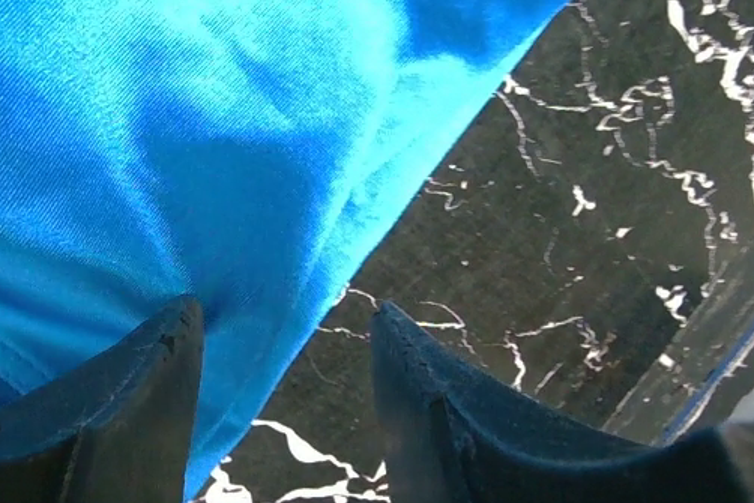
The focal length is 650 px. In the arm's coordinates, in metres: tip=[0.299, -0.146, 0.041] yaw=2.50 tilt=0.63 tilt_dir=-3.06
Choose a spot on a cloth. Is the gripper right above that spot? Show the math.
Cloth: at (68, 90)
Going straight down, the gripper lands at: (254, 278)
Offset right in the picture ≈ -0.036 m
Offset up in the picture ≈ 0.051 m
Picture right, in the arm's axes = (cos(yaw), sin(yaw)) = (cos(2.50), sin(2.50)) = (-0.801, 0.598)
Picture up, in the arm's axes = (-sin(yaw), cos(yaw)) = (-0.598, -0.801)
Move = offset right × picture right + offset up × picture up = -0.036 × (-0.801, 0.598) + 0.051 × (-0.598, -0.801) = (-0.002, -0.062) m
Target = tip + move = (0.299, -0.146) + (-0.002, -0.062) = (0.297, -0.208) m
Distance to move = √((-0.002)² + (-0.062)²) = 0.062 m
Lined up (within 0.02 m)? 0.062 ≥ 0.02, so no
